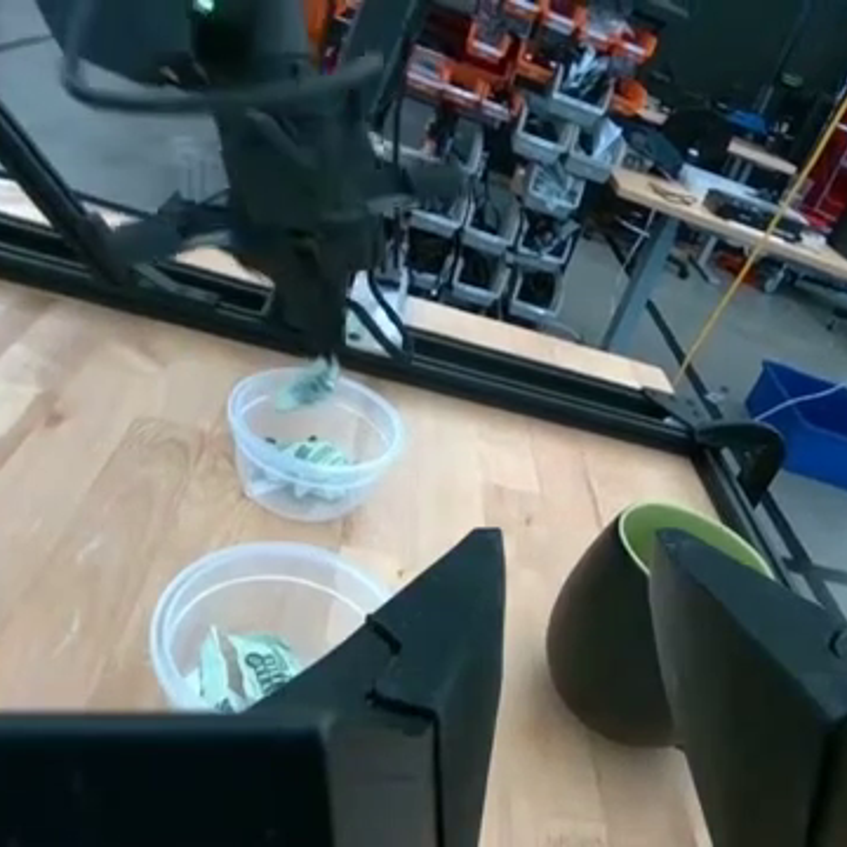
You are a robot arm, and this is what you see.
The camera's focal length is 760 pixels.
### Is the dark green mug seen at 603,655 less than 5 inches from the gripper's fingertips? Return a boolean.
false

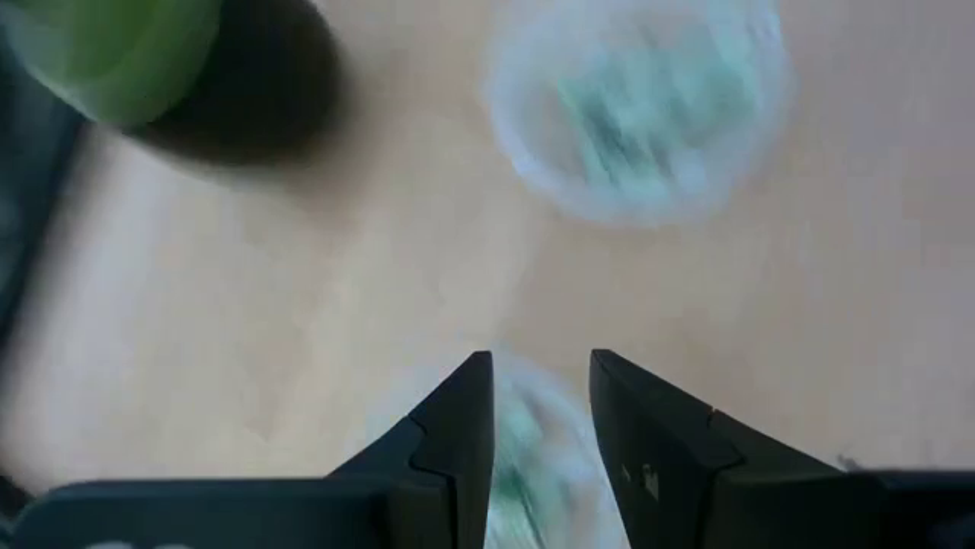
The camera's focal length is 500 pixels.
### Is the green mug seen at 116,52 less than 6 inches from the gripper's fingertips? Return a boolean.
false

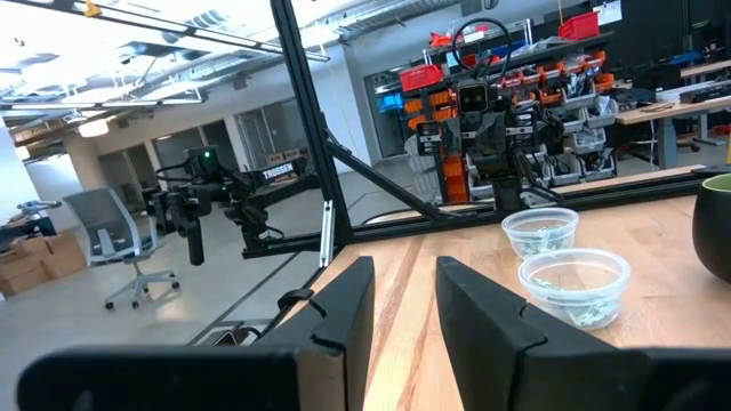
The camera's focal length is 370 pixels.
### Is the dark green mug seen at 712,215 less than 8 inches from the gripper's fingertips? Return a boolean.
false

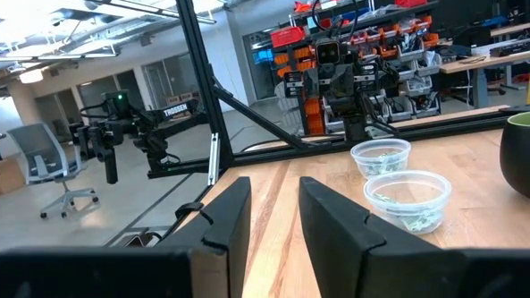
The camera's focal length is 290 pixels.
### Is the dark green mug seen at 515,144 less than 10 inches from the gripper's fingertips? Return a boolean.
false

